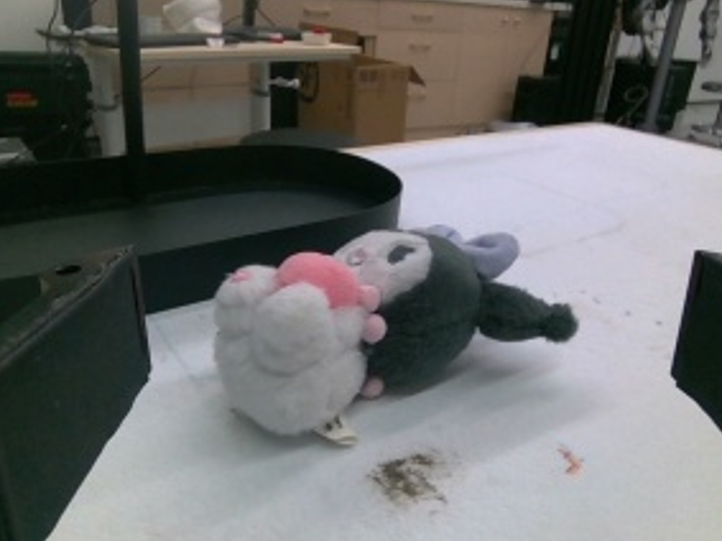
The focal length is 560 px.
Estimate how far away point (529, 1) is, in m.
3.182
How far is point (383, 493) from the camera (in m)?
0.165
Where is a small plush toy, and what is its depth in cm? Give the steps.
Pixel: (297, 320)
Edges: (299, 253), (299, 432)
Apparent size = 432 - 253 = 179 px
Physical size ~ 5.8 cm
Distance = focal length * physical size / apparent size = 560 * 5.8 / 179 = 18.1 cm
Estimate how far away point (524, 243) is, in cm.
35.3
